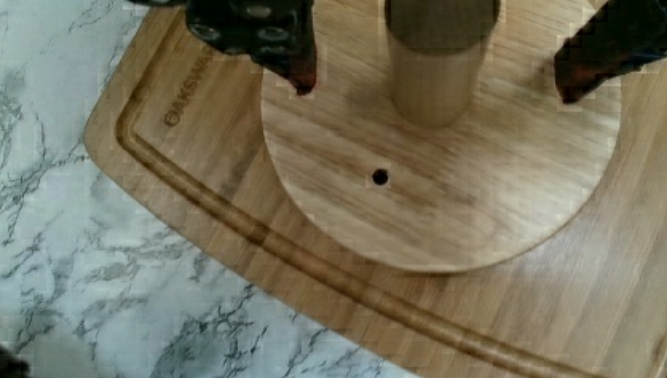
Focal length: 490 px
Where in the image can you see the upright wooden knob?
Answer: (438, 69)
